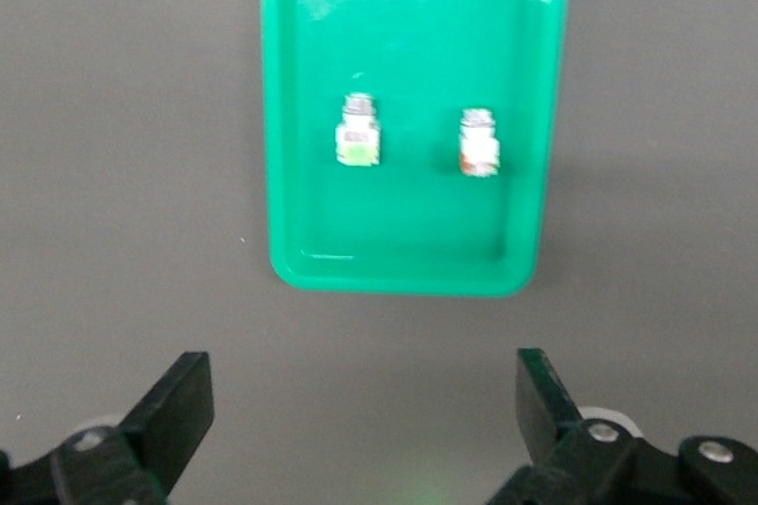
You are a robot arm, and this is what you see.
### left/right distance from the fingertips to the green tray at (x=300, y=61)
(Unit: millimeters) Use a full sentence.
The side-to-side move that centers the gripper on the green tray at (x=300, y=61) is 83 millimeters to the left.

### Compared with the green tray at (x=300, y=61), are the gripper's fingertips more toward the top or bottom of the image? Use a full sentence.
The gripper's fingertips are nearer the bottom of the image than the green tray at (x=300, y=61).

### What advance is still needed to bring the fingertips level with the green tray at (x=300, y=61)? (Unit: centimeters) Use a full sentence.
Counting only the direction the gripper points, the green tray at (x=300, y=61) is ahead of the jaw tips by 34.3 centimeters.

